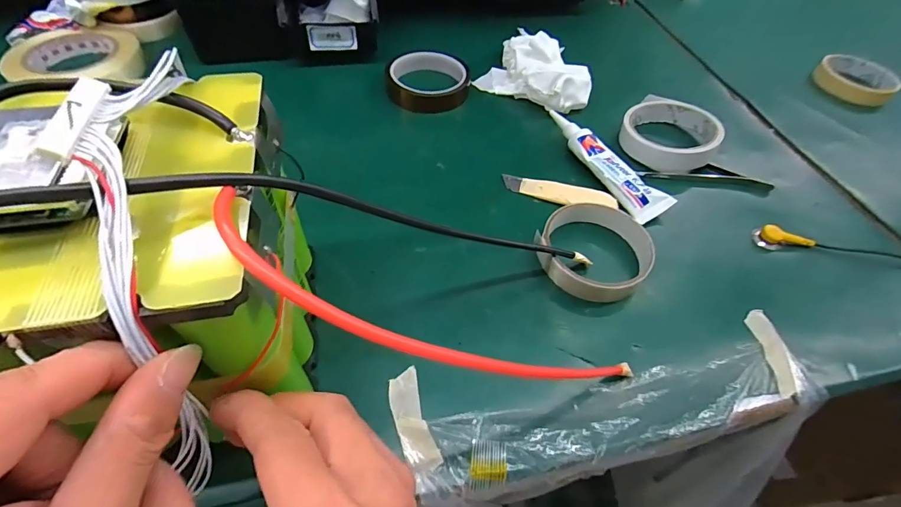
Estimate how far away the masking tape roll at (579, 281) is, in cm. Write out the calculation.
Edge pixels: (536, 254), (655, 254)
Physical size across the line of sight ≈ 9.2 cm
Size in the image = 655 - 536 = 119 px
Focal length ≈ 420 px
Distance from the camera = focal length · physical size / size in the image = 420 · 9.2 / 119 = 32.5 cm
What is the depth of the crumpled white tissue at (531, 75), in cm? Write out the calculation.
Edge pixels: (479, 76), (585, 106)
Physical size across the line of sight ≈ 11.9 cm
Size in the image = √((585 - 479)² + (106 - 76)²) = 110 px
Distance from the camera = focal length · physical size / size in the image = 420 · 11.9 / 110 = 45.4 cm
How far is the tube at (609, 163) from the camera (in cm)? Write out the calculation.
Edge pixels: (547, 110), (668, 208)
Physical size across the line of sight ≈ 14.3 cm
Size in the image = √((668 - 547)² + (208 - 110)²) = 156 px
Distance from the camera = focal length · physical size / size in the image = 420 · 14.3 / 156 = 38.5 cm
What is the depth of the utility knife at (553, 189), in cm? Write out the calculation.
Edge pixels: (504, 183), (618, 205)
Physical size across the line of sight ≈ 10.2 cm
Size in the image = √((618 - 504)² + (205 - 183)²) = 116 px
Distance from the camera = focal length · physical size / size in the image = 420 · 10.2 / 116 = 36.9 cm
